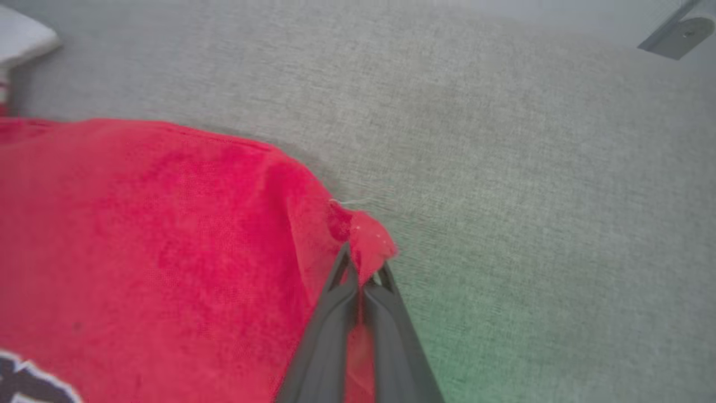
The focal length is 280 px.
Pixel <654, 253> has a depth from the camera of 130 millimetres.
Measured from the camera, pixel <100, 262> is 125 millimetres away.
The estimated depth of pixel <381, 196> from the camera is 136 millimetres.
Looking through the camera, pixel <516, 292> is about 124 millimetres away.
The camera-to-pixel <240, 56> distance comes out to 163 millimetres.
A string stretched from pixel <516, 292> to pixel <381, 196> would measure 75 millimetres.
